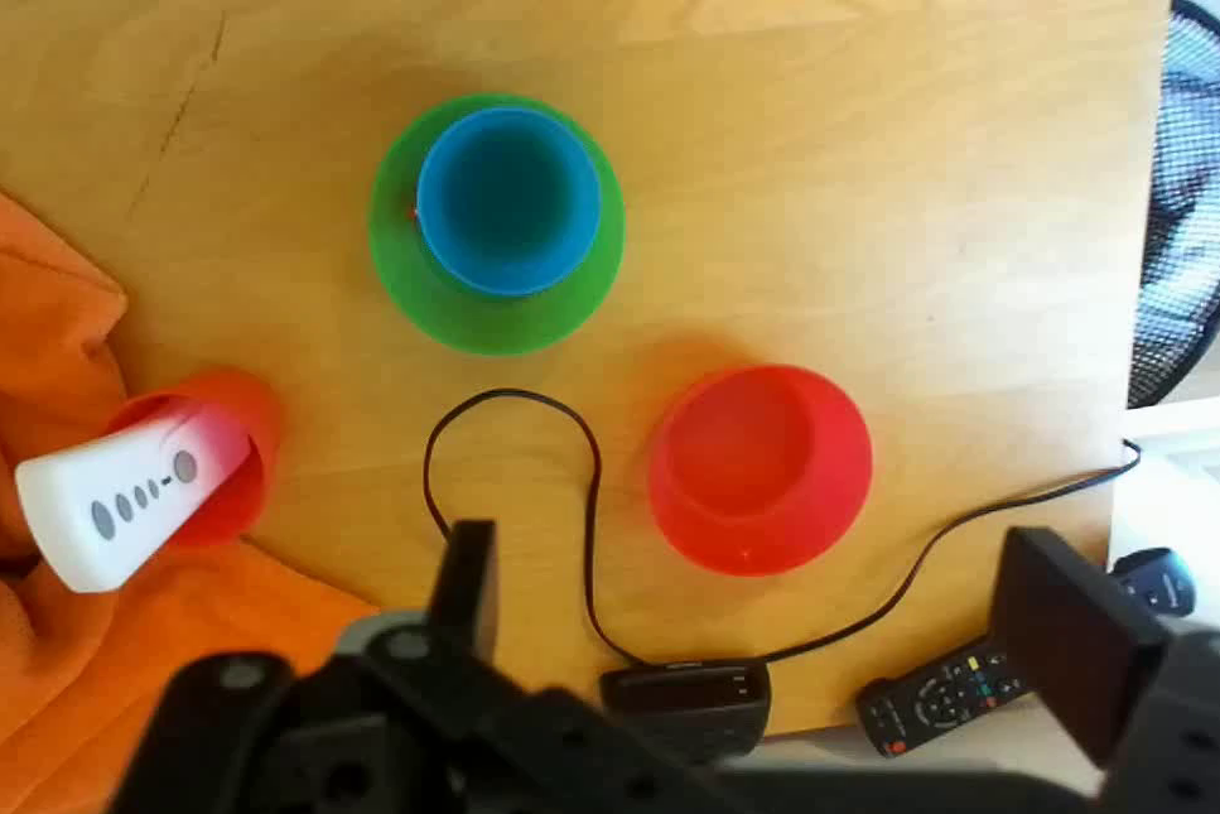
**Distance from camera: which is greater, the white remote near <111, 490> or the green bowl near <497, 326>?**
Farther: the green bowl

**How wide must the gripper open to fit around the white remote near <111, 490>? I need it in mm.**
The white remote near <111, 490>: about 51 mm.

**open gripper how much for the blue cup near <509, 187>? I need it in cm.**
That'd be about 7.7 cm.

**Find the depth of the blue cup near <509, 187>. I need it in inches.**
It's about 15.4 in away.

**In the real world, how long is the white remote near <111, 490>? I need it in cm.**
I'd say 10.8 cm.

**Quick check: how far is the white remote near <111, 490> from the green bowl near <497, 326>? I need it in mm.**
About 192 mm, straight-line.

